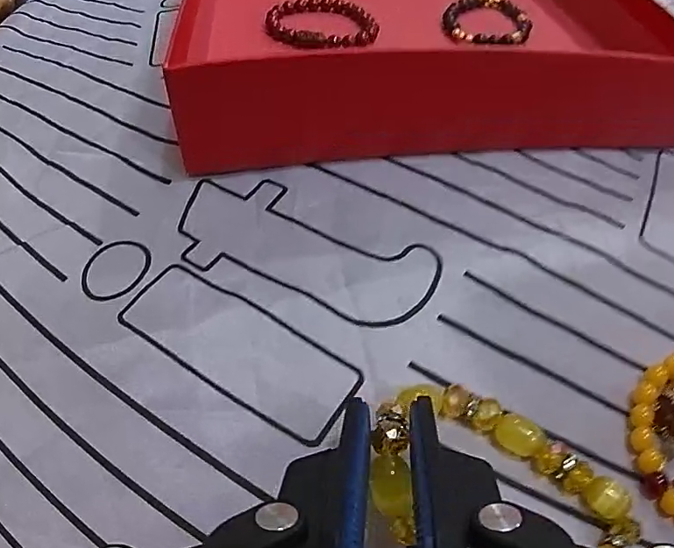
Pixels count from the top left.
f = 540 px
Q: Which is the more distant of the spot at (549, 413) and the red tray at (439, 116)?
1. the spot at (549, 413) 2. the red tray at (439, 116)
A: 2
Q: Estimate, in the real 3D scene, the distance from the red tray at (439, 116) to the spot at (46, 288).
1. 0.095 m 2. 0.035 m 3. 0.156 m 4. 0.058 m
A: 3
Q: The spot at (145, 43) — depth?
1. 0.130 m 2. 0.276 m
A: 2
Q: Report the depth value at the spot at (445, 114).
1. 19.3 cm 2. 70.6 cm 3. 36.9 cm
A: 1
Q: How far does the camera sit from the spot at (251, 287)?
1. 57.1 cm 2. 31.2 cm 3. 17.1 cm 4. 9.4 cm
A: 3
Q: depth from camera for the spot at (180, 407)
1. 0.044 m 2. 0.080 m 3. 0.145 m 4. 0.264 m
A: 3
